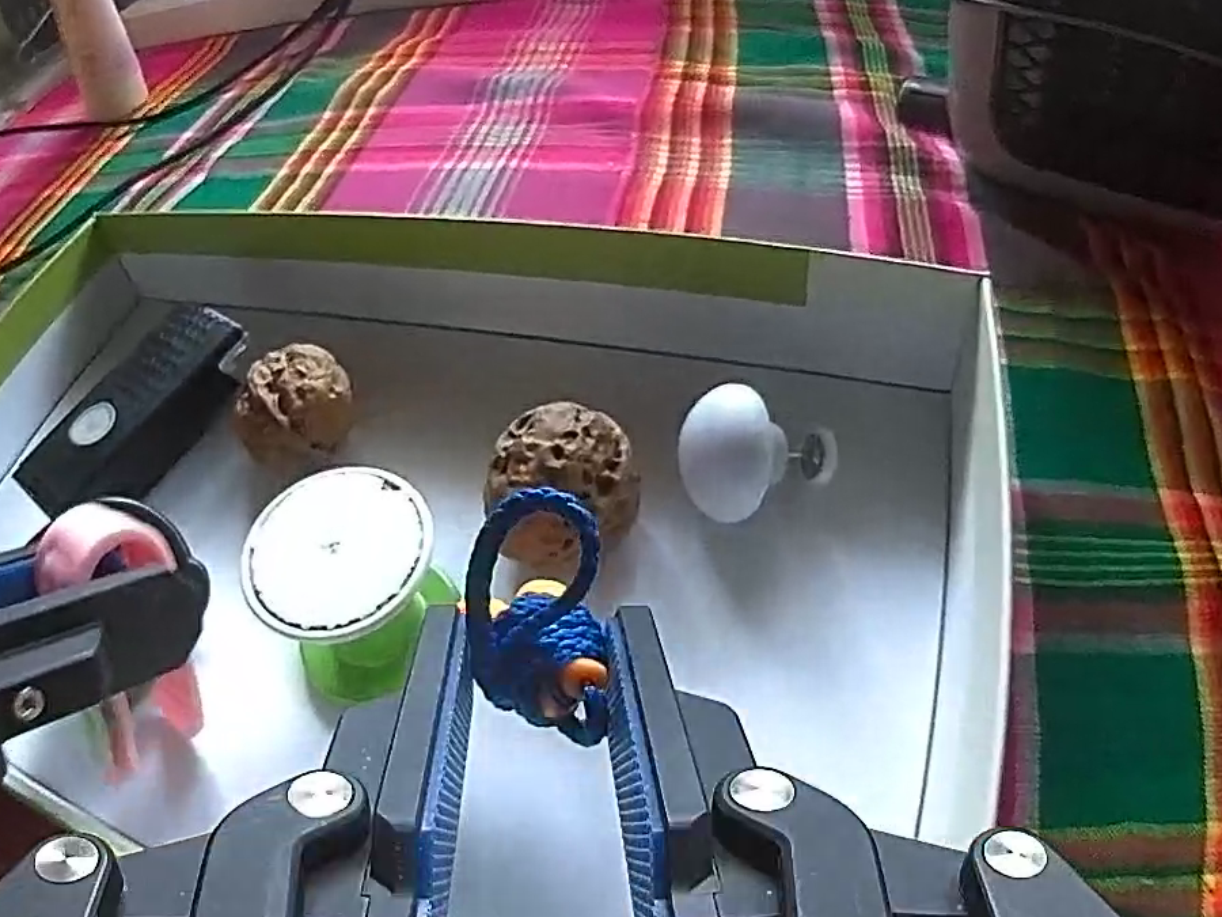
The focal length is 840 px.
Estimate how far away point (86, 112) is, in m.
0.367
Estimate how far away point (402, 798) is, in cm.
7.8
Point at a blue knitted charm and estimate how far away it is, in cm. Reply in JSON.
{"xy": [522, 654], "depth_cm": 11.3}
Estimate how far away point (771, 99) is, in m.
0.267
